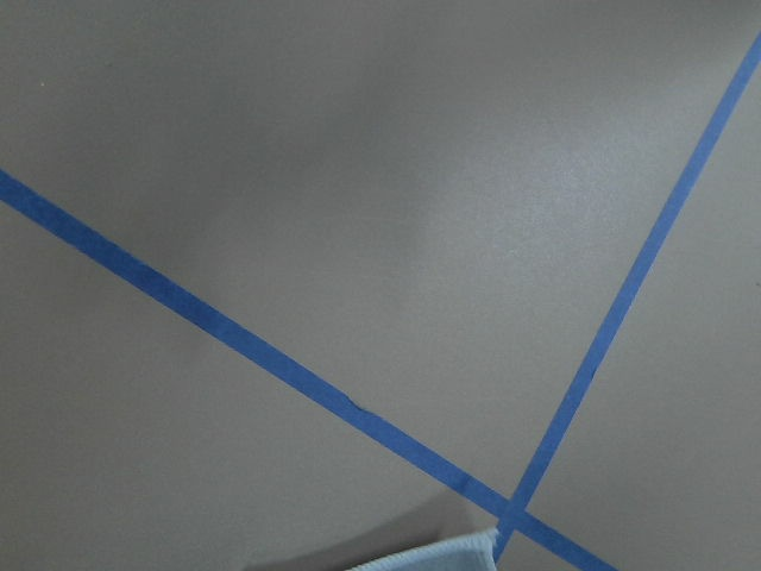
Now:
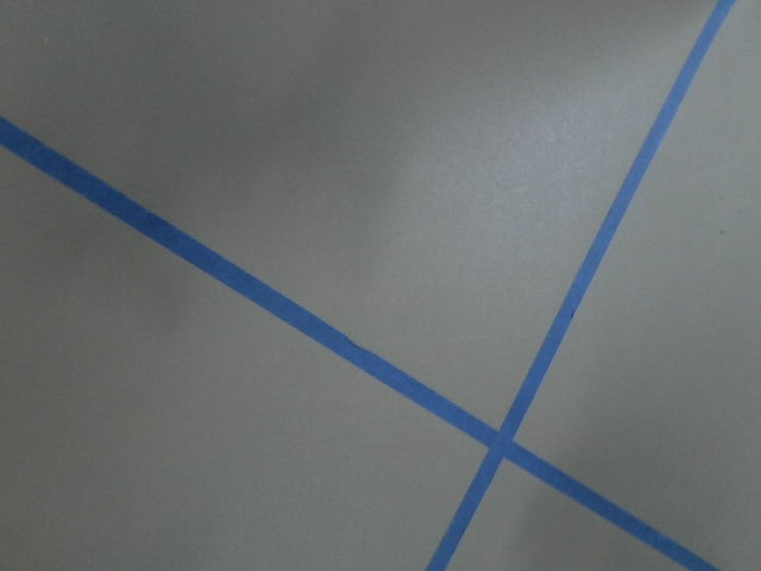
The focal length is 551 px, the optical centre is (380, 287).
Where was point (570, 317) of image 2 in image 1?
[590, 376]
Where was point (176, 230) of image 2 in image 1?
[170, 282]
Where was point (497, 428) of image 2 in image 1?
[508, 498]
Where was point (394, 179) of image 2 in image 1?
[403, 228]
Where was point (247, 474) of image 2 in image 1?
[237, 542]
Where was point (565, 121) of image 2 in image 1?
[588, 167]
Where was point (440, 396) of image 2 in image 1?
[447, 461]
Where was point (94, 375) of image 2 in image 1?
[79, 435]
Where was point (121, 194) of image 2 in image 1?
[114, 245]
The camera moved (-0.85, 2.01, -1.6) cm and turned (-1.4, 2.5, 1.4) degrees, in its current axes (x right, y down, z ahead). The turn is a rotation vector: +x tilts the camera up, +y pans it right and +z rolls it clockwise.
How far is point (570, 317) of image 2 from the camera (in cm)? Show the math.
In image 1: (590, 376)
Lens distortion: small
With the camera's turn undone = (590, 376) rotated by (1.4, -2.5, -1.4) degrees = (564, 356)
Disparity in y = 356 - 317 = 39 px
Pixels from centre = 356 - 287 = 69 px
Depth = (focal length * move down - pixels from centre * move ahead) / disparity = (551 * 2.01 - 69 * (-1.6)) / 39 = (1107.51 - (-110.4)) / 39 = 1217.91 / 39 = 31.2 cm
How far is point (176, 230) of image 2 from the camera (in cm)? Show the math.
In image 1: (170, 282)
Lens distortion: small
With the camera's turn undone = (170, 282) rotated by (1.4, -2.5, -1.4) degrees = (142, 274)
Disparity in y = 274 - 230 = 44 px
Pixels from centre = 274 - 287 = -13 px
Depth = (focal length * move down - pixels from centre * move ahead) / disparity = (551 * 2.01 - (-13) * (-1.6)) / 44 = (1107.51 - 20.8) / 44 = 1086.71 / 44 = 24.7 cm
